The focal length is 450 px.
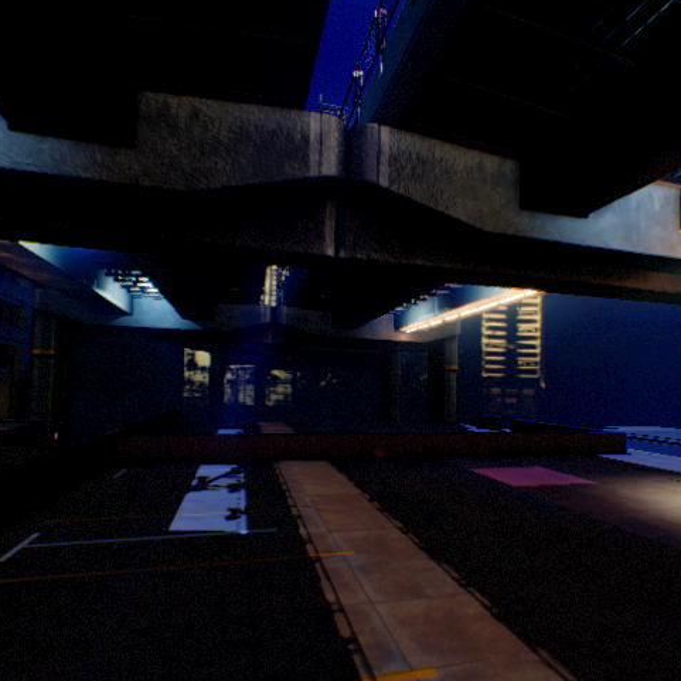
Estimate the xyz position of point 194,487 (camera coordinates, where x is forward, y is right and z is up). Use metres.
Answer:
(12.42, -3.90, -4.03)

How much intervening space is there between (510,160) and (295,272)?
2179 centimetres

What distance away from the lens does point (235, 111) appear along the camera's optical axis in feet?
34.2

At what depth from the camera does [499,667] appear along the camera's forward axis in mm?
4309

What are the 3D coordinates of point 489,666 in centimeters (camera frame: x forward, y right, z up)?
(434, 153, -334)

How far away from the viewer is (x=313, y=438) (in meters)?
17.5

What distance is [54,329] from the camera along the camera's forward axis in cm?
3364

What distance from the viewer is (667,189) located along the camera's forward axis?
1285 cm

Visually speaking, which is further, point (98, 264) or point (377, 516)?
point (98, 264)

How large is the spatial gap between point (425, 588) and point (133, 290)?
31544 mm

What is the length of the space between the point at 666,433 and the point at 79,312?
43.9 metres

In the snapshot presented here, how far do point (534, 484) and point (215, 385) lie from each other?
72370 mm

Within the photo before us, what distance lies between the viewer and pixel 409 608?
5.58 metres

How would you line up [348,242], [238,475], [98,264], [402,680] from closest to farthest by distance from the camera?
[402,680]
[348,242]
[238,475]
[98,264]

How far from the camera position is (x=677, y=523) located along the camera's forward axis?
30.0 feet

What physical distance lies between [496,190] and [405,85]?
334 cm

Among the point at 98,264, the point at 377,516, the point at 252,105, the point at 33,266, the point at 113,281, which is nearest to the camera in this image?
the point at 377,516

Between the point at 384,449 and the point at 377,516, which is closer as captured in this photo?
the point at 377,516

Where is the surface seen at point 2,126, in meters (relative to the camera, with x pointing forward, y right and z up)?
(9.46, -6.38, 4.02)

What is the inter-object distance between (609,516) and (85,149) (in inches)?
537

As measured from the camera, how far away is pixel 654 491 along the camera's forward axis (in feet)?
39.8

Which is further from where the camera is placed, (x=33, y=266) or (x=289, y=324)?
(x=289, y=324)

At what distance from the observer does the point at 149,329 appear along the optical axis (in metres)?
35.5
